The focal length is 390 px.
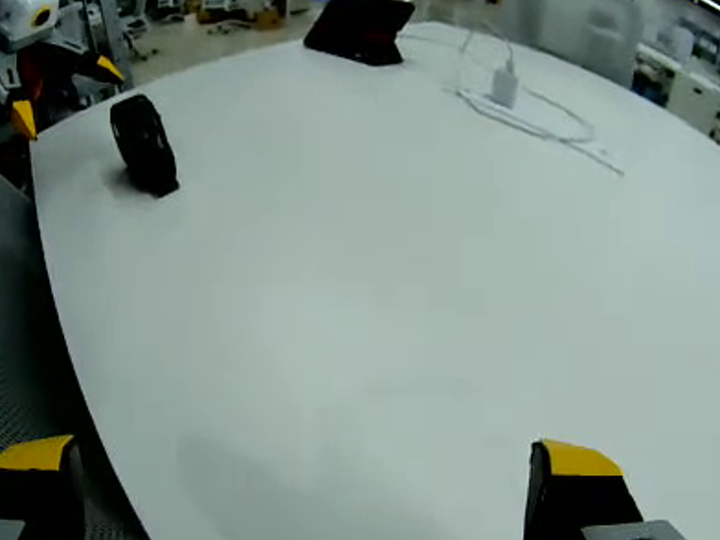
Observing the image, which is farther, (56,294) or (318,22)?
(318,22)

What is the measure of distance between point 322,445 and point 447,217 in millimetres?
208

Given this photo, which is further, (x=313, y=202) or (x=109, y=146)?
(x=109, y=146)

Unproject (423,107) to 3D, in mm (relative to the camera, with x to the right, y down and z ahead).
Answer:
(87, -209, 472)

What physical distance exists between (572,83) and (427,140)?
49.8 centimetres

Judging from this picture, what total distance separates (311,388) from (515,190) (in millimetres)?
272

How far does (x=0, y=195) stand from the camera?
0.29 metres

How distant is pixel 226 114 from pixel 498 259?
1.188 ft

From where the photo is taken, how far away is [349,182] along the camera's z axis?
34.4 centimetres

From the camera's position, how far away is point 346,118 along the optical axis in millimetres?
437

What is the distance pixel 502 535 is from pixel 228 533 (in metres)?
0.13

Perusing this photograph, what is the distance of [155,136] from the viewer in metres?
0.32

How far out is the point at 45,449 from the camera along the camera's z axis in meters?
0.07

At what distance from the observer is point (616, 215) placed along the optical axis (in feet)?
1.12

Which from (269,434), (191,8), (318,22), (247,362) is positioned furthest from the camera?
(191,8)

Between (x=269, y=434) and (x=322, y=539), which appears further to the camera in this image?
(x=269, y=434)

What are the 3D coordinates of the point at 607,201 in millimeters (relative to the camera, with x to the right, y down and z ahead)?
(273, -70, 359)

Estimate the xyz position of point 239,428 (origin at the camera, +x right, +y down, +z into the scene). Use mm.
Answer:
(-61, 85, 188)

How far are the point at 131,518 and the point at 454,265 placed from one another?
10.37 inches

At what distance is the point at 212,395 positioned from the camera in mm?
199

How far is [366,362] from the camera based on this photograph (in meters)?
0.22

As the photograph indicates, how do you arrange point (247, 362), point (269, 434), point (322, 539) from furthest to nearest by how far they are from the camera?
point (247, 362), point (269, 434), point (322, 539)

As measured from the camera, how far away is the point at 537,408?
8.05 inches
